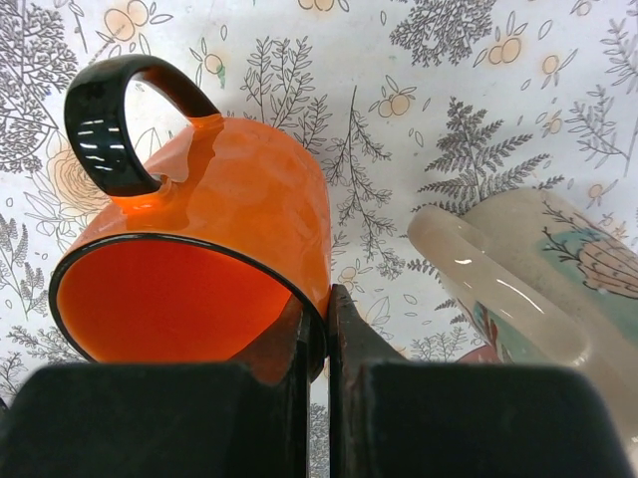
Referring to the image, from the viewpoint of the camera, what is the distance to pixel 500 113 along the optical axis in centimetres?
20.8

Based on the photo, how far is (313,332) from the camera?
0.094 meters

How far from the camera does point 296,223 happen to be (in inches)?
4.93

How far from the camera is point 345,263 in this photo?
0.246m

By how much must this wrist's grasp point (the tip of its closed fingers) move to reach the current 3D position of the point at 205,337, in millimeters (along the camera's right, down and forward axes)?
(-47, 19, 12)

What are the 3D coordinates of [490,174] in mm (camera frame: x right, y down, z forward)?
(97, -40, 225)

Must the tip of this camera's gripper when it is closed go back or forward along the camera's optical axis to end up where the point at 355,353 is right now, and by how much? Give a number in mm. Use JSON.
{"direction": "back", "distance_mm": 69}

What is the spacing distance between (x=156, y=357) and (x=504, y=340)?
0.154 m

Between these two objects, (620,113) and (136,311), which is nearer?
(136,311)

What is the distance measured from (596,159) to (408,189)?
0.374 ft

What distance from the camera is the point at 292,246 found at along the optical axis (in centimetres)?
11.7

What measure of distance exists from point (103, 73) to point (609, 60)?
0.235 m

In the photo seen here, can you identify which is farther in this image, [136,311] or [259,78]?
[259,78]

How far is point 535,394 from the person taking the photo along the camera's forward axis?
0.103ft

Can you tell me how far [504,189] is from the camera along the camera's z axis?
0.759 ft

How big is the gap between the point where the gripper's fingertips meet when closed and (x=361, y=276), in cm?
10.6

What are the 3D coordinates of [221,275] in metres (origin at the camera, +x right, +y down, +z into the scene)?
(-0.044, 0.014, 0.171)

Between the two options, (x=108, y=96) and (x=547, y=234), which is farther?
(x=547, y=234)

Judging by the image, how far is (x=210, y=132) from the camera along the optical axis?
143 millimetres

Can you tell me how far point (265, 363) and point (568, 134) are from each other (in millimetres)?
225

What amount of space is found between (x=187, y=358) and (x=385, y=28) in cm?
17.1

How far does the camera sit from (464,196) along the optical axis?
9.08 inches

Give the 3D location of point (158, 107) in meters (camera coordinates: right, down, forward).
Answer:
(-0.080, -0.066, 0.189)

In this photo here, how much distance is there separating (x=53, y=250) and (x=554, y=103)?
0.290m

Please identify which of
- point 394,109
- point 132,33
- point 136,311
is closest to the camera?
point 136,311

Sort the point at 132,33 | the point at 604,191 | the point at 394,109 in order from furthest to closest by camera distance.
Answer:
the point at 604,191, the point at 394,109, the point at 132,33

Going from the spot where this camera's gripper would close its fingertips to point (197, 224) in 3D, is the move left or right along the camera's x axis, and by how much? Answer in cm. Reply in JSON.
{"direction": "left", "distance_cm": 3.1}
